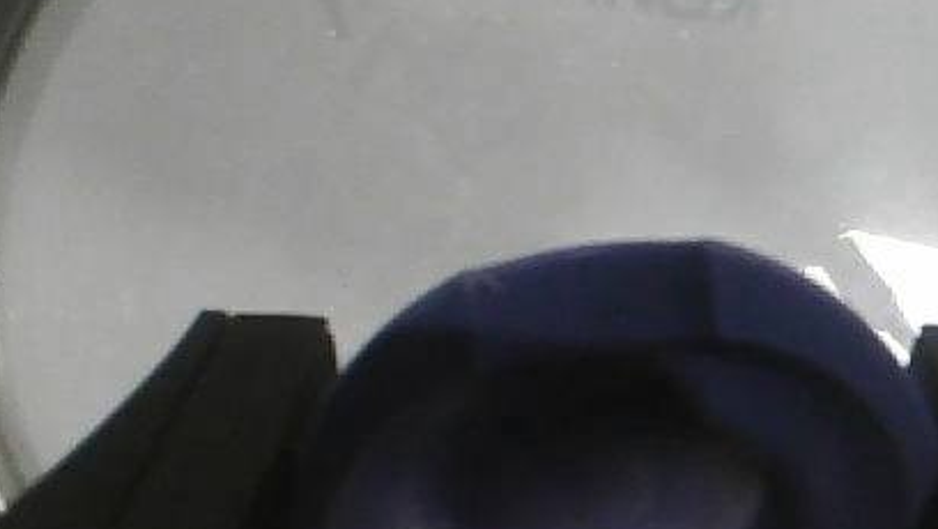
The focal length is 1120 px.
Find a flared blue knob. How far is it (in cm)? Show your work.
Location: (612, 497)
Endpoints: (304, 493), (932, 493)
Span in pixels = 932 - 304 = 628 px
Actual span ≈ 5.2 cm
Depth = focal length · actual span / span in pixels = 1120 · 5.2 / 628 = 9.3 cm
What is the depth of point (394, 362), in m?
0.09
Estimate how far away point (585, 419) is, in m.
0.09
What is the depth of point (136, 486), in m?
0.08
